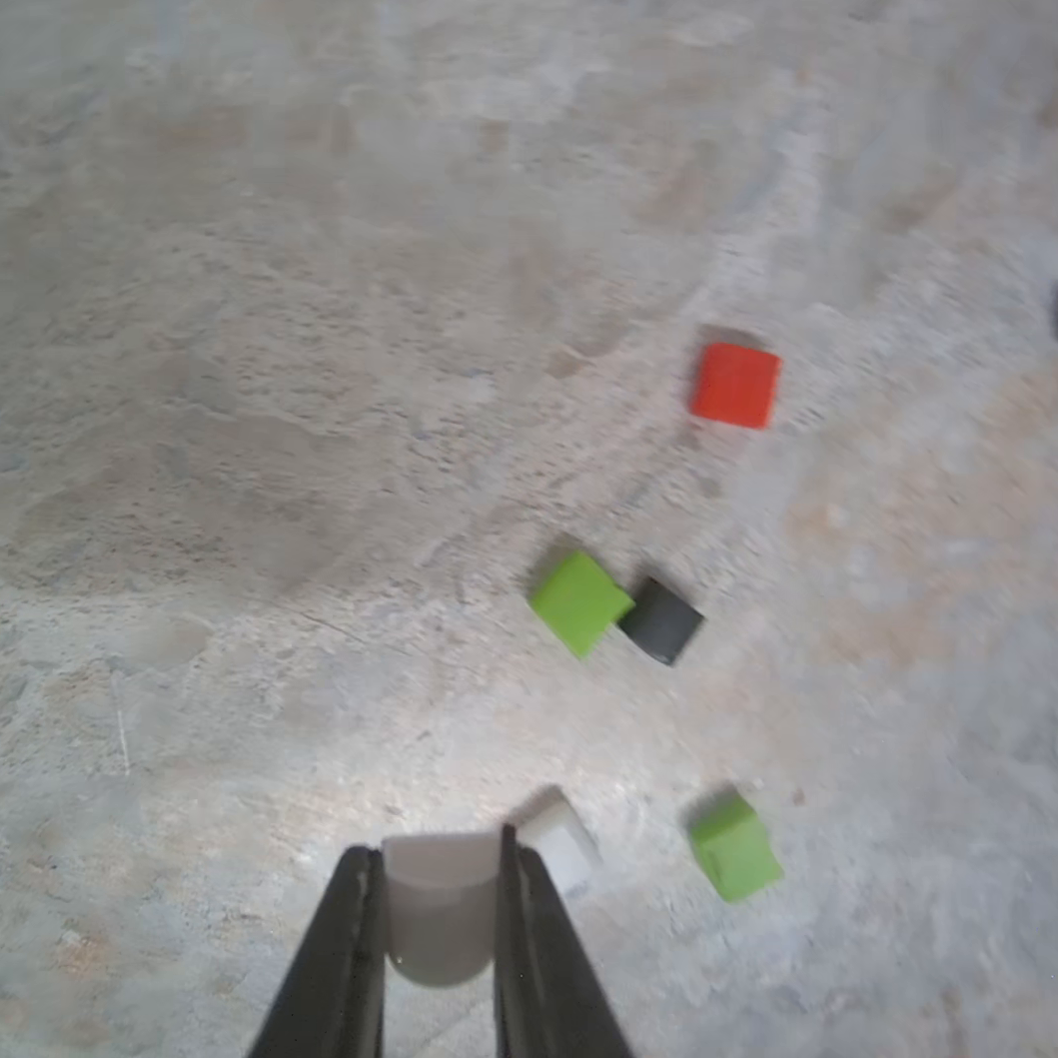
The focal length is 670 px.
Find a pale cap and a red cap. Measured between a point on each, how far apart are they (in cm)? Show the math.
Pale cap: at (439, 911), depth ~ 8.0 cm
Red cap: at (737, 382), depth ~ 15.3 cm
Difference in the image plane ~ 9.7 cm
Depth difference = 15.3 - 8.0 = 7.3 cm
Straight-line distance = sqrt(difference in the image plane**2 + depth difference**2) = sqrt(9.7**2 + 7.3**2) = 12.1 cm
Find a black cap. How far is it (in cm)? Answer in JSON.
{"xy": [659, 619], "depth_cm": 15.6}
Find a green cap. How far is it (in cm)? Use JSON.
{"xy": [575, 599], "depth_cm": 15.3}
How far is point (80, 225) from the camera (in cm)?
13.8
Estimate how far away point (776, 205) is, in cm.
15.4
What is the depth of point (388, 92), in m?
0.142
